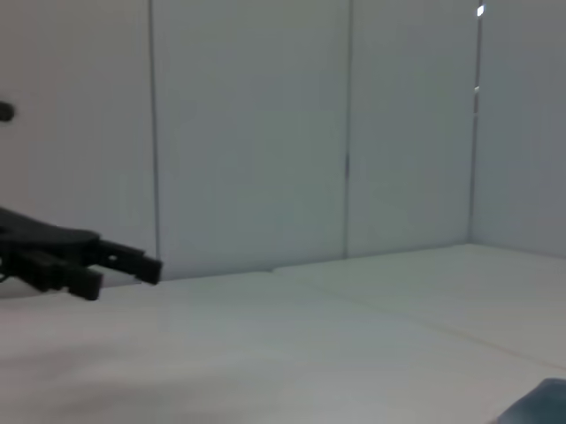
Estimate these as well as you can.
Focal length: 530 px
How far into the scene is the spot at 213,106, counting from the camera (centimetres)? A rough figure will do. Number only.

84

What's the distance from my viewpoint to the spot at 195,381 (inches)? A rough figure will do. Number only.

18

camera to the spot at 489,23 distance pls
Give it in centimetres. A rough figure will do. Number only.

116

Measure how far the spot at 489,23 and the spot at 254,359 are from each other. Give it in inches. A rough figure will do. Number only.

38

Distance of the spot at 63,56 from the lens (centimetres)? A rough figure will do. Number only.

71

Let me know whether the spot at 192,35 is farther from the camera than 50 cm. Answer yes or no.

Yes

